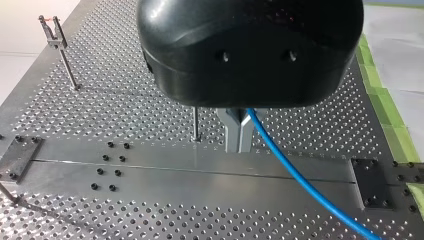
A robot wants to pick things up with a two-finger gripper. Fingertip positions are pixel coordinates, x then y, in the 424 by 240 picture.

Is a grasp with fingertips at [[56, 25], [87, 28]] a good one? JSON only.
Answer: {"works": false, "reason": "slips"}

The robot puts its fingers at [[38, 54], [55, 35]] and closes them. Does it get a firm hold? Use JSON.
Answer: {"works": false, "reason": "misses"}

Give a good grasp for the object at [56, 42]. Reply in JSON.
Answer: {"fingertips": [[37, 28], [68, 34]]}

